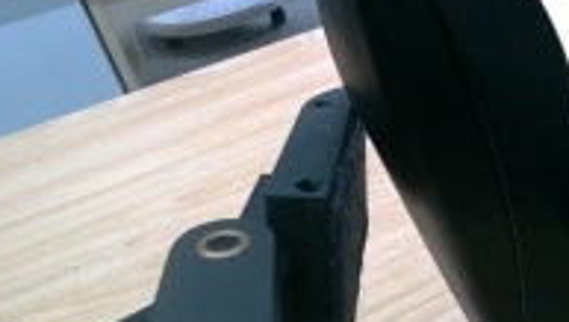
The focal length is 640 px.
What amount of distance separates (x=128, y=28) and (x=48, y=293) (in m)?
1.27

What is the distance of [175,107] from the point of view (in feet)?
1.83

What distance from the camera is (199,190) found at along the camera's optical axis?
456 mm

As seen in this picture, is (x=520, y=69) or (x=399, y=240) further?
(x=399, y=240)

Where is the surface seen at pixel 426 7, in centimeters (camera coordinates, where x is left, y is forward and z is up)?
(-1.6, 7.2, 1.8)

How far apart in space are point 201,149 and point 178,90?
107 millimetres

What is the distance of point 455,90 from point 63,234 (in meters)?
0.42

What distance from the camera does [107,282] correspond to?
0.41 meters

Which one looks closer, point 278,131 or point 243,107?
point 278,131

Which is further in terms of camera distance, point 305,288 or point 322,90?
point 322,90

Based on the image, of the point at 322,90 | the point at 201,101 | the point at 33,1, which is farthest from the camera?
the point at 33,1

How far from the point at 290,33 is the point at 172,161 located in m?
1.56

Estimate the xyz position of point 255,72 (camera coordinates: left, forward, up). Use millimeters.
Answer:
(24, 569, 78)

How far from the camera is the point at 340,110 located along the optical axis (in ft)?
0.32

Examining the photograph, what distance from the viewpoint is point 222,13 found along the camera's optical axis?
6.614 feet

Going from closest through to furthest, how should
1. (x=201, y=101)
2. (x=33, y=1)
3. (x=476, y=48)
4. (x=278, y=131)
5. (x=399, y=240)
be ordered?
1. (x=476, y=48)
2. (x=399, y=240)
3. (x=278, y=131)
4. (x=201, y=101)
5. (x=33, y=1)

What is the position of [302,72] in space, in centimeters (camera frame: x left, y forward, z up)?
(-1.6, 54.7, 7.5)

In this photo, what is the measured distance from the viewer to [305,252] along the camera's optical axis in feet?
0.25

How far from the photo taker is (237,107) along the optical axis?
531 mm

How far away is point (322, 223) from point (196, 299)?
0.02m

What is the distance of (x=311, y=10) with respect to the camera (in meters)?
2.08

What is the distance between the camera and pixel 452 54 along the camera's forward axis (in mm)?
72

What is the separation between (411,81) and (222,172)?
1.288ft
